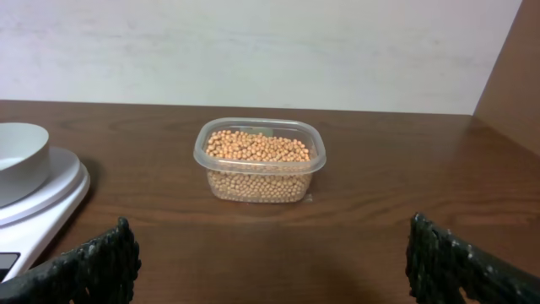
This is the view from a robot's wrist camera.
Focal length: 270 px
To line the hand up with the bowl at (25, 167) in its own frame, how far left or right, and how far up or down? 9.3 inches to the left / 2.1 inches down
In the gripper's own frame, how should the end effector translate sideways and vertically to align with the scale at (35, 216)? 9.5 inches to the left / 4.2 inches down
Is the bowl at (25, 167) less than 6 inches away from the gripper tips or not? no
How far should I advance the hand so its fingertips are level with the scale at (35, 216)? 6.0 inches
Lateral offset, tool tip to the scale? 9.5 inches to the left
